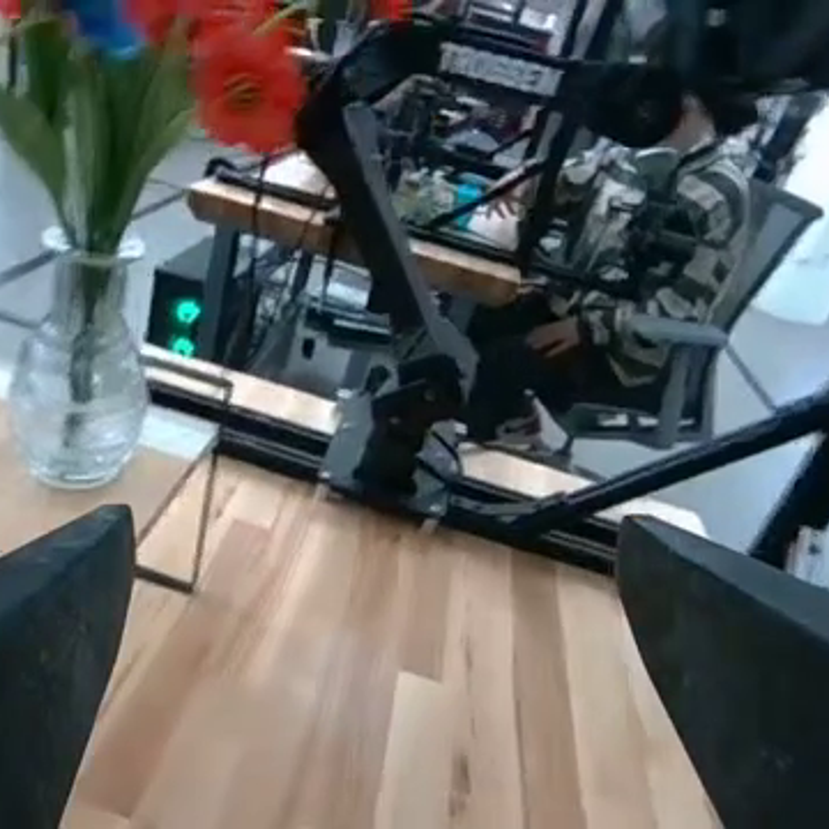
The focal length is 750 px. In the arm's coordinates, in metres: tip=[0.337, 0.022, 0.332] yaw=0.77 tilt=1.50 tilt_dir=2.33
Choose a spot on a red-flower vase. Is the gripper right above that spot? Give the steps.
Red-flower vase: pixel (79, 378)
Where the gripper would land: below the image
Gap right in the image ≈ -0.115 m
Gap up in the image ≈ 0.269 m
Image right, in the arm's axes = (cos(yaw), sin(yaw)) = (cos(0.77), sin(0.77)) = (0.718, 0.696)
Image up, in the arm's axes = (-sin(yaw), cos(yaw)) = (-0.696, 0.718)
Move = gap right × image right + gap up × image up = -0.115 × (0.718, 0.696) + 0.269 × (-0.696, 0.718) = (-0.270, 0.113) m
Target = tip + move = (0.337, 0.022) + (-0.270, 0.113) = (0.067, 0.135) m
Distance to move = √((-0.270)² + 0.113²) = 0.293 m
Lined up (within 0.02 m)? 0.293 ≥ 0.02, so no
